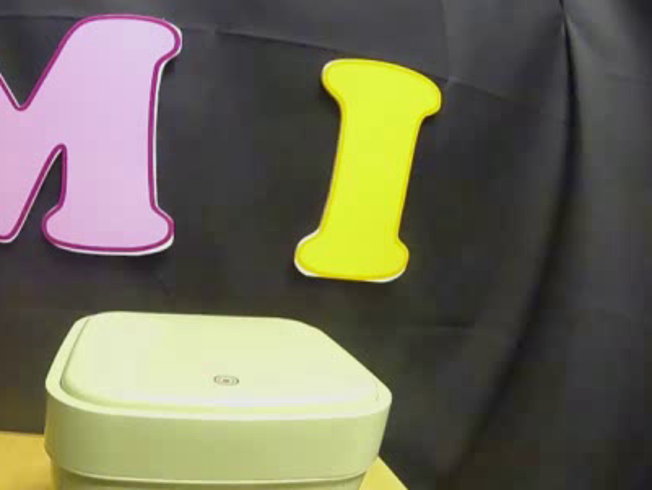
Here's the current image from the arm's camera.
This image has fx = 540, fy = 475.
the spot at (417, 417) depth value	78 centimeters.
the spot at (441, 386) range from camera	78 centimeters.
the spot at (446, 484) z distance from camera	83 centimeters.
the spot at (265, 57) depth value	57 centimeters.
